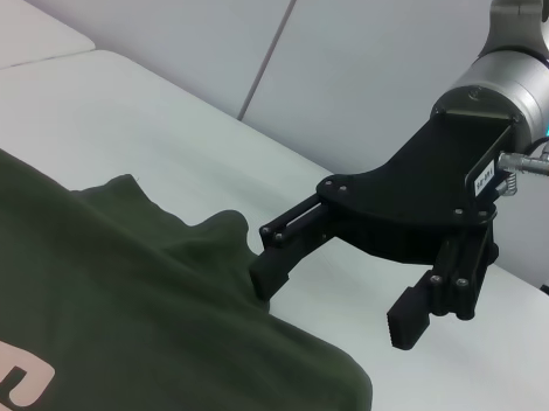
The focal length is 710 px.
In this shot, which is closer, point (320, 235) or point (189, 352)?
point (320, 235)

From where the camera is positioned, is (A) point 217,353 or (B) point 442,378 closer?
(A) point 217,353

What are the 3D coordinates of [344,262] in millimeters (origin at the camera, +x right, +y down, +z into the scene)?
(60, 49, 620)

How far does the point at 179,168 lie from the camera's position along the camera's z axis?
25.01 inches

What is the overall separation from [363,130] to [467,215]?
18.89 inches

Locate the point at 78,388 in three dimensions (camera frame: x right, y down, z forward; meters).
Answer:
(-0.100, 0.093, 0.356)

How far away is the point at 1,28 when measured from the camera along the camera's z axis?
2.391ft

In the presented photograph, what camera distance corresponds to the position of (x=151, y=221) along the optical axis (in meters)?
0.52

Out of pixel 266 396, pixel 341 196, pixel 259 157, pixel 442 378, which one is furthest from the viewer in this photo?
pixel 259 157

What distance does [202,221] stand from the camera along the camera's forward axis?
56.7 cm

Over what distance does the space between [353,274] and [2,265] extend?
0.30 m

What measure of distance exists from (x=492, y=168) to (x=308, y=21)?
1.497ft

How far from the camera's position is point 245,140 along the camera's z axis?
768 mm

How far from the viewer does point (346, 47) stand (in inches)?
30.01

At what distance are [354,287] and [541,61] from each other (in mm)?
253

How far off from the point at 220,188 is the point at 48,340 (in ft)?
0.94

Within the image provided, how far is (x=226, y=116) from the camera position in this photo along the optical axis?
2.655 feet

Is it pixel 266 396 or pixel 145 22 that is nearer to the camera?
pixel 266 396

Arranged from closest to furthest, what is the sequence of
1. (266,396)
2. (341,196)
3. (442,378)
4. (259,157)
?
(341,196) < (266,396) < (442,378) < (259,157)

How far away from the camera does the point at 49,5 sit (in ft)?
2.76

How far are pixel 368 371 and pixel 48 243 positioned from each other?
0.752 ft

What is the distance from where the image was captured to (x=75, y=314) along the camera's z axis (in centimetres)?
39.9

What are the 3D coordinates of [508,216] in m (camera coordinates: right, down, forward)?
(0.245, 0.012, 0.766)
